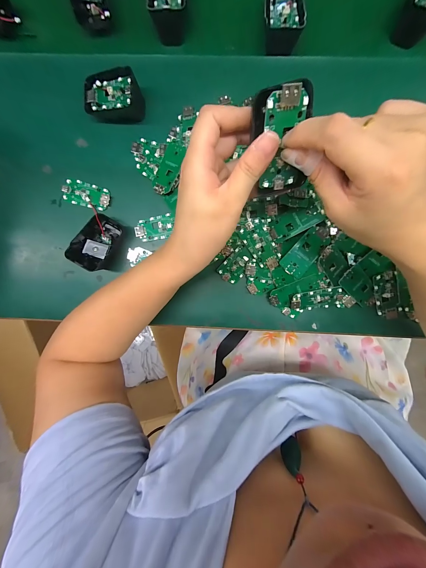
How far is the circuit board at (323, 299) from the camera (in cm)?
29.3
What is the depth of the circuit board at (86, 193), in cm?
30.3
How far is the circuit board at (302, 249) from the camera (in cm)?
27.5
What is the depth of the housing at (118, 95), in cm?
27.8
